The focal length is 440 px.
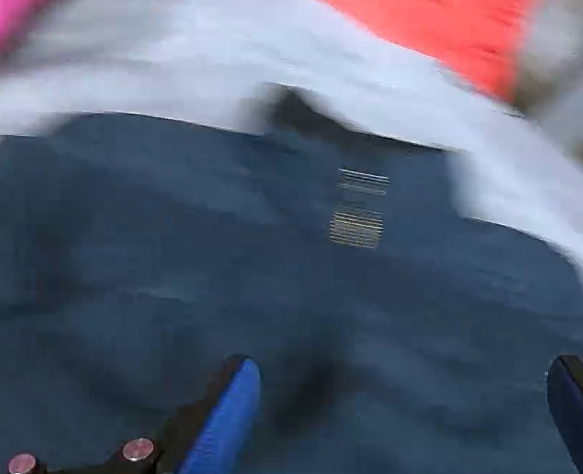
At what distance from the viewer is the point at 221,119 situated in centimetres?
37.0

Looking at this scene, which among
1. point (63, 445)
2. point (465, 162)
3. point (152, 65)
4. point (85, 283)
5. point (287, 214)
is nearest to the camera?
point (63, 445)

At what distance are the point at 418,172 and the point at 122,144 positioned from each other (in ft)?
0.692

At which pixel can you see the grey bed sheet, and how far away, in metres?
(174, 41), 0.385 metres

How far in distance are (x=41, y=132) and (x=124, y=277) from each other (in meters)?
0.122

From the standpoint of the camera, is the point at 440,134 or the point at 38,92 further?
the point at 440,134

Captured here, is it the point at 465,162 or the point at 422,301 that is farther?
the point at 465,162

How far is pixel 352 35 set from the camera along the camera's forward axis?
1.692ft

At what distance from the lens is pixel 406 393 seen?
0.619ft

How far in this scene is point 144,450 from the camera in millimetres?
78

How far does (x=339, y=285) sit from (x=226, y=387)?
0.115 metres

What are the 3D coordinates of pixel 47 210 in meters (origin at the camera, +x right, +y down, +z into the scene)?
(-0.142, -0.015, 0.223)

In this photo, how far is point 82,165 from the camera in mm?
244

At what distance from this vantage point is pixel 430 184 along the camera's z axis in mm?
316

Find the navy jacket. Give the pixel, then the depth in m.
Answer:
[273, 297], 0.202 m

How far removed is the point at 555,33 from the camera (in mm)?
733

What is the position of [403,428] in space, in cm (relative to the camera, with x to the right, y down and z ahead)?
(4.8, 8.8, 18.1)

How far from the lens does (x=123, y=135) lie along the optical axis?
0.268m

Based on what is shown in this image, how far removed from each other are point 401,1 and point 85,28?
0.473m
